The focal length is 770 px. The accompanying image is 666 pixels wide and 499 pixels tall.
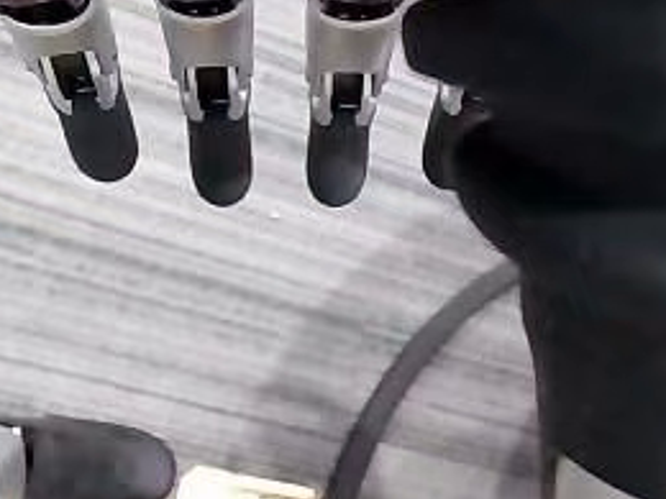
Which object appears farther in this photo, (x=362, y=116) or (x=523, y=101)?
(x=362, y=116)

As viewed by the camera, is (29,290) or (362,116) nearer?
(362,116)

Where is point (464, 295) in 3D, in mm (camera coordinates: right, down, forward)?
(111, 40, 660)

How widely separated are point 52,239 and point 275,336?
0.592ft

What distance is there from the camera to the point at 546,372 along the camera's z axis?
0.242 ft

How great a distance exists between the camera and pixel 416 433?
0.607m

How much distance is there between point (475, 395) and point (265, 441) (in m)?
0.180

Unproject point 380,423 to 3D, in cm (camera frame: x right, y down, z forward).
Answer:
(3.8, 13.8, 60.1)

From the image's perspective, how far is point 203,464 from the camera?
0.556 meters

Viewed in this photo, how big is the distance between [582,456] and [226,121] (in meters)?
0.137

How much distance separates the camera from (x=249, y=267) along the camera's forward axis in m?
0.612

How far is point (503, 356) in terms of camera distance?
25.58 inches

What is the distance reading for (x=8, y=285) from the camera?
1.814 feet

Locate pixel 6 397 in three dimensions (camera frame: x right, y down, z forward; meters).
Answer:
(-0.231, 0.104, 0.529)

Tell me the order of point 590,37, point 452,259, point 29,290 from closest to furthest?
point 590,37 → point 29,290 → point 452,259

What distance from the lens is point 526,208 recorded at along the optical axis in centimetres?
6.7

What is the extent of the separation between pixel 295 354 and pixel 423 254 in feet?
0.466

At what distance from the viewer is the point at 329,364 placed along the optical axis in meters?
0.607

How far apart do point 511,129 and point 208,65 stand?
117 millimetres

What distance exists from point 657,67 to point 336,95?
5.15 inches

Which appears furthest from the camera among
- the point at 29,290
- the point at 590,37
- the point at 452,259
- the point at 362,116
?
the point at 452,259

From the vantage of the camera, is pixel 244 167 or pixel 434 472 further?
pixel 434 472

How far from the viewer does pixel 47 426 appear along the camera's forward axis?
0.519 meters
